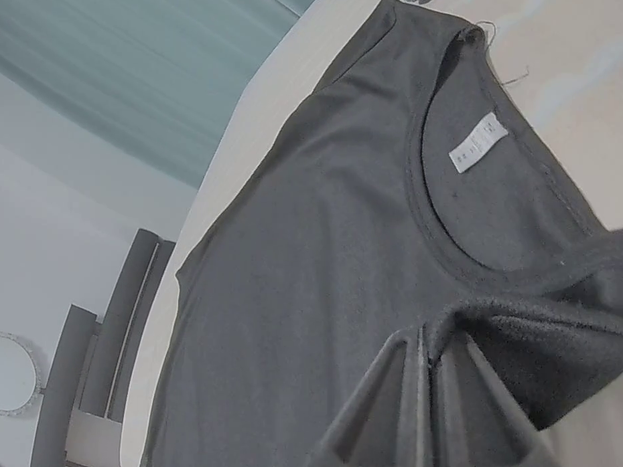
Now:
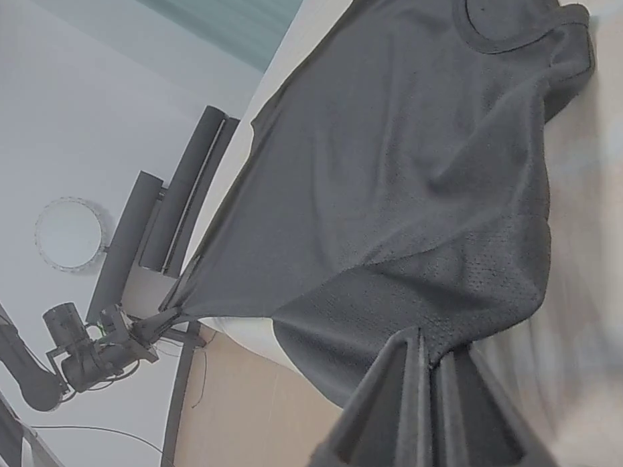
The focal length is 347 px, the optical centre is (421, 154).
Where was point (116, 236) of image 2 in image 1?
[51, 376]
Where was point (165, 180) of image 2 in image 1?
[99, 314]
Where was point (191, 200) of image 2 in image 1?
[128, 337]
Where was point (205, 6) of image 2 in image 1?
[133, 121]
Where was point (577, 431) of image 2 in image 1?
out of view
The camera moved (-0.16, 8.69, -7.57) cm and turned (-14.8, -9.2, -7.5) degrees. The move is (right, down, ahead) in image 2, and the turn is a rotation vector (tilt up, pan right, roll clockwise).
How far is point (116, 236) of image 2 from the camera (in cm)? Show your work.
Same point in image 1: (51, 376)
Lens distortion: too large to triangulate
Depth ≈ 173.2 cm
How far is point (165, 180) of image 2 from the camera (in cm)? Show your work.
Same point in image 1: (99, 314)
Lens distortion: too large to triangulate
Depth ≈ 207.5 cm
